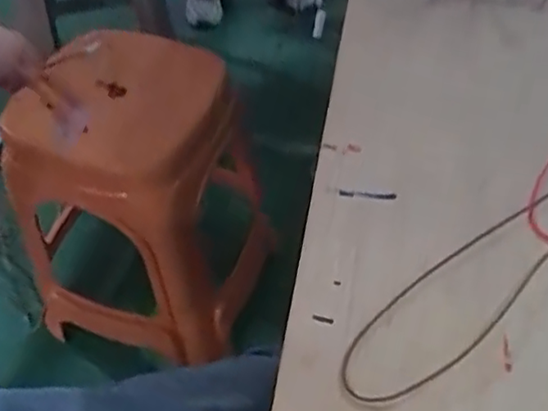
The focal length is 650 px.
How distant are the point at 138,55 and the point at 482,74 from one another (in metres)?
0.509

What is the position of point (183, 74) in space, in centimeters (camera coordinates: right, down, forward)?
(-13.0, -18.9, 92.9)

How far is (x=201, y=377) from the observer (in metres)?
0.526

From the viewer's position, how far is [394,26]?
24.13 inches

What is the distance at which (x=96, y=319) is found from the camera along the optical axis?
3.311 feet

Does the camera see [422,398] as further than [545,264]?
No

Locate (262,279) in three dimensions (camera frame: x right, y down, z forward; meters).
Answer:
(-0.021, 0.136, 1.195)

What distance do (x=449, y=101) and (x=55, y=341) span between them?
84.4 cm

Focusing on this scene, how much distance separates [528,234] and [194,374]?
0.281 metres

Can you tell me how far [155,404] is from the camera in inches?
18.98

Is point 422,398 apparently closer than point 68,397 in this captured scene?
Yes

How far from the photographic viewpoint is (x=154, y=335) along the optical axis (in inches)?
39.48

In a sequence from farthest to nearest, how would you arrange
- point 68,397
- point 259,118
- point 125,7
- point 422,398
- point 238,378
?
point 259,118 → point 125,7 → point 238,378 → point 68,397 → point 422,398

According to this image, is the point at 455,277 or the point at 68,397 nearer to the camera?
the point at 455,277

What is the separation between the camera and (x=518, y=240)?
408mm

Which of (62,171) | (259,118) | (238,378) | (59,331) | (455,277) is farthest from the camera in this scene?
(259,118)

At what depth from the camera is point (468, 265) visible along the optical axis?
394 millimetres

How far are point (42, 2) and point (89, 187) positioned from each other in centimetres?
71.8

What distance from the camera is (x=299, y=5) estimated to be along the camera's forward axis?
1.460 meters

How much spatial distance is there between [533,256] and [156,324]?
0.700m

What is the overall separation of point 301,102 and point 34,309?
2.265ft

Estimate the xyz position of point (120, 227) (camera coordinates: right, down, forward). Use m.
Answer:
(-0.203, 0.029, 0.861)

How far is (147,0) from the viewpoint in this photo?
1.314 meters
